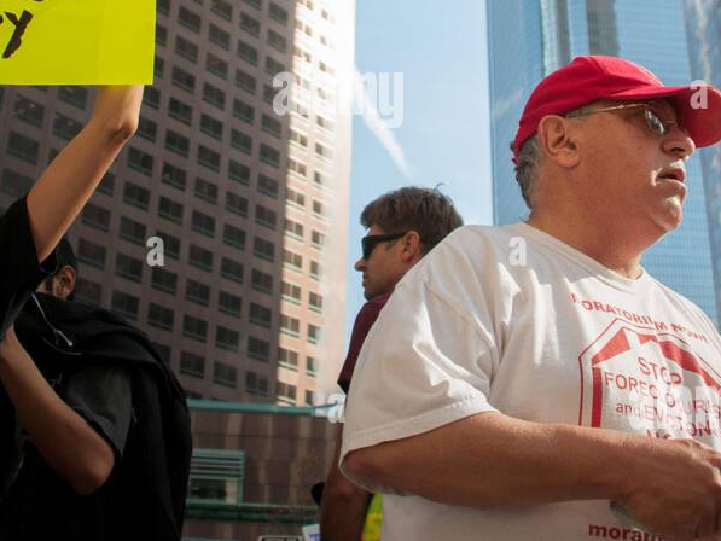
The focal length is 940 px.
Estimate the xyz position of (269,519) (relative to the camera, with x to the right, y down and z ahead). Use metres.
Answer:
(-4.51, 12.18, 48.38)

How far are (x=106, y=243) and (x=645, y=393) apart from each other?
246ft

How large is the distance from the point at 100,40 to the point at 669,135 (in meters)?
1.49

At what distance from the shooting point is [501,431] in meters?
1.62

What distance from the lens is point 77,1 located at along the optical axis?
2.46 meters

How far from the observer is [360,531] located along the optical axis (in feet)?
10.8

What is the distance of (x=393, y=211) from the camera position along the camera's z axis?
12.6 feet

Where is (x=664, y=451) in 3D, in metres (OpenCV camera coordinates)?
(0.50, 0.29, 1.62)

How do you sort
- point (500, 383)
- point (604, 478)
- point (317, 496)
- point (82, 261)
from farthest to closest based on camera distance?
point (82, 261) > point (317, 496) > point (500, 383) > point (604, 478)

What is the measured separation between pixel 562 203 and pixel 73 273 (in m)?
1.84

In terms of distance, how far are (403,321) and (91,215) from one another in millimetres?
73808

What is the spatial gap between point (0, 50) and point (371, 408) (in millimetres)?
1432

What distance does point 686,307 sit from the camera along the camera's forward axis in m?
2.44

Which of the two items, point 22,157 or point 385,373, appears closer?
point 385,373

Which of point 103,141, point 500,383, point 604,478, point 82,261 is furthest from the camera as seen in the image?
point 82,261

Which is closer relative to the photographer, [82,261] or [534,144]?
[534,144]

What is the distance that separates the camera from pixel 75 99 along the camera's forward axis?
7678 cm

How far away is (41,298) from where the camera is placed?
290 centimetres

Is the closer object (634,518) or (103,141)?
(634,518)

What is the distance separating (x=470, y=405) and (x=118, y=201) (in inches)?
3031

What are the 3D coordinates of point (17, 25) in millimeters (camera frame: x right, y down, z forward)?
(-913, -649, 2424)

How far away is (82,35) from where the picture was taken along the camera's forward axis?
7.97ft

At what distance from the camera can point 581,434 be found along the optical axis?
1.62 metres
